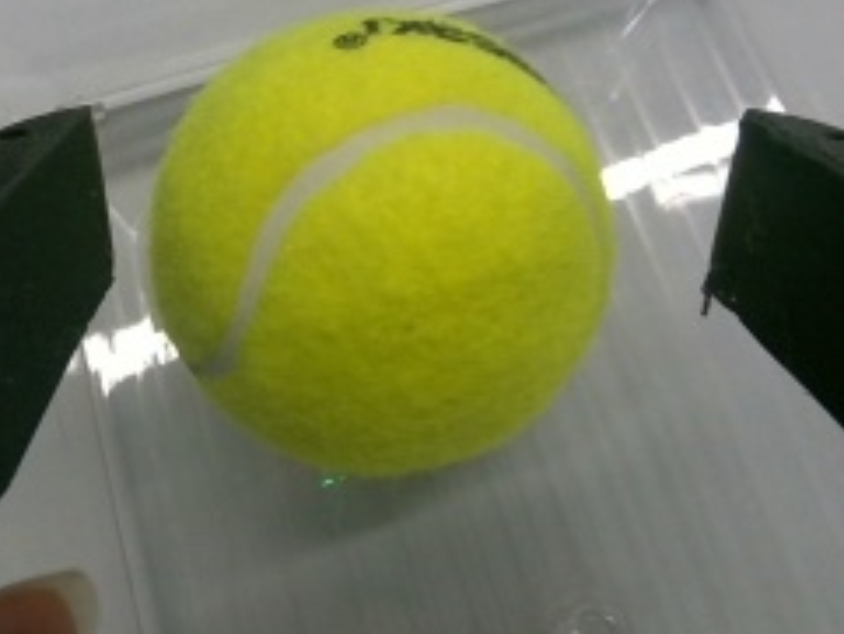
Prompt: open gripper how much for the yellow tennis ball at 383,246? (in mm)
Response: 59 millimetres

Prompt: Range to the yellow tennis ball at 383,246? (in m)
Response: 0.083 metres

